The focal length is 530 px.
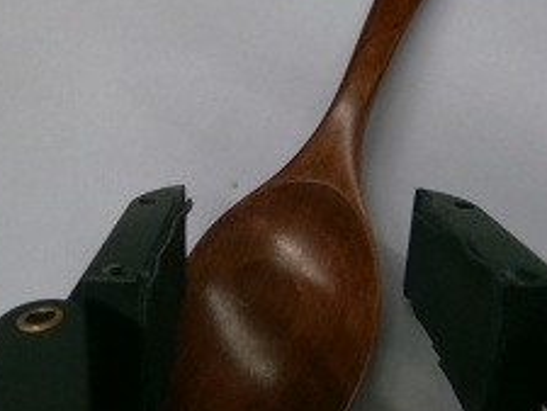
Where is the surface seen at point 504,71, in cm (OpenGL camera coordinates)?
(5.7, 3.3, -13.2)

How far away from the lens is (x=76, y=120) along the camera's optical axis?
5.55 inches

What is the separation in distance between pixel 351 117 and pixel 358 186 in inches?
0.78

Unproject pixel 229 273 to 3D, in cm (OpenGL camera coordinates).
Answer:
(-0.8, -1.2, -9.3)

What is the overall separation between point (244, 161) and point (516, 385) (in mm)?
79

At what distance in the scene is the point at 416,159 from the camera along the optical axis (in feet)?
0.410

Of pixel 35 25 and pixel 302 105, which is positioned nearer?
pixel 302 105

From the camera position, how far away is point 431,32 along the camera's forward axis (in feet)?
0.458

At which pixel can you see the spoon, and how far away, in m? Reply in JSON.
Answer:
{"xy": [283, 322], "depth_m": 0.089}

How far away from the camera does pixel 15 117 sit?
14.4 cm

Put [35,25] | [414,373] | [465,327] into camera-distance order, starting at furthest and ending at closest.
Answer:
[35,25]
[414,373]
[465,327]

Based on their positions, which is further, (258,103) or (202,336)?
(258,103)

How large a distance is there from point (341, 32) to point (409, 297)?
0.080 metres

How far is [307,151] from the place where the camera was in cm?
10.4

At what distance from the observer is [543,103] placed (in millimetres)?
127

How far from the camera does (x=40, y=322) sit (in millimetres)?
63

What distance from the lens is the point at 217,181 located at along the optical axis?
0.128 metres

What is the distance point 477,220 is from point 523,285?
0.064 ft
